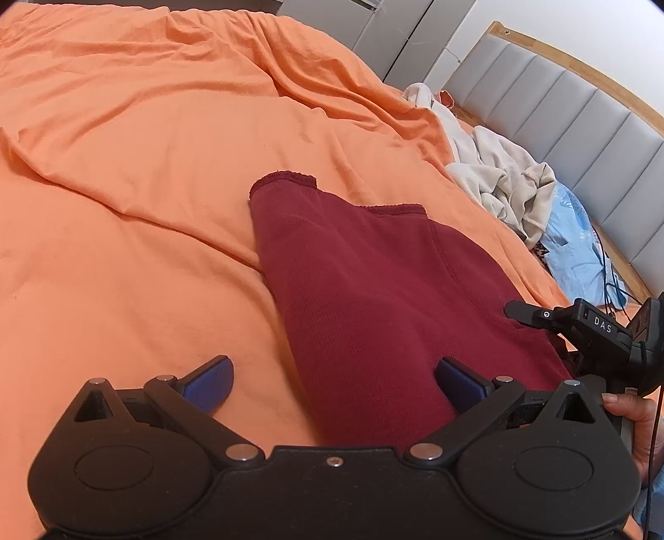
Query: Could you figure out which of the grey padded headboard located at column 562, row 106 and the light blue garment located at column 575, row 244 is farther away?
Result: grey padded headboard
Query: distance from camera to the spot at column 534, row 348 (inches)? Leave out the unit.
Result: 7.8
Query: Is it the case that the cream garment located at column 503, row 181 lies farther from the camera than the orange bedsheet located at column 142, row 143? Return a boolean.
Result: true
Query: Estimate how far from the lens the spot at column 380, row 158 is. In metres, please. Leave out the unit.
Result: 0.423
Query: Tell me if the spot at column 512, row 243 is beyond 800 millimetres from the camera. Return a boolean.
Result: false
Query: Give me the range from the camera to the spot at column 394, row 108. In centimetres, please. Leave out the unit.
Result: 64.4
